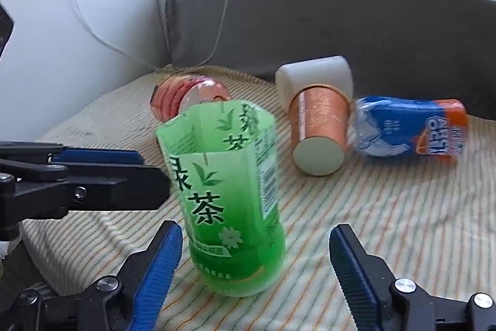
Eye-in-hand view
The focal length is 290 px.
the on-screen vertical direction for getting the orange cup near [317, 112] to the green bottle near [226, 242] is down
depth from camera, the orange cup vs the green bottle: farther
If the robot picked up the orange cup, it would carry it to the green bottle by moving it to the left in the frame.
